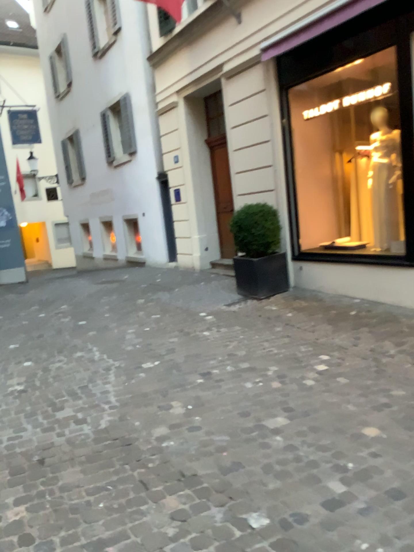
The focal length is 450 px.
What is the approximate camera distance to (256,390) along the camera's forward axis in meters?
3.54

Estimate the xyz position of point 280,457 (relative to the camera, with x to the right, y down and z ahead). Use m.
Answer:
(0.43, 1.07, 2.59)

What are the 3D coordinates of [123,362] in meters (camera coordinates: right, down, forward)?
(-0.79, 0.88, 4.31)

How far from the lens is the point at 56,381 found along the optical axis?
3.86m

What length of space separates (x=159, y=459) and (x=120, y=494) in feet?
1.15

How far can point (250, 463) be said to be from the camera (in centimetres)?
254

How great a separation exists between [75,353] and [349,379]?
2663mm

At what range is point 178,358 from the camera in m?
4.38

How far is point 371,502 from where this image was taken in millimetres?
2184

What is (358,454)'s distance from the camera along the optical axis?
259 centimetres

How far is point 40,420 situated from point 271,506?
5.81 ft

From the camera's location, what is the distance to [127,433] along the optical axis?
293cm

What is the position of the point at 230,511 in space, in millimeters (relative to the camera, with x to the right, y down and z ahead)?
(117, 1146, 2150)

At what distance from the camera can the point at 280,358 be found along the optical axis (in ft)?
14.0

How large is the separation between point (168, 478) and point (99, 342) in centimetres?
274

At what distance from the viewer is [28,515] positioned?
2168 millimetres
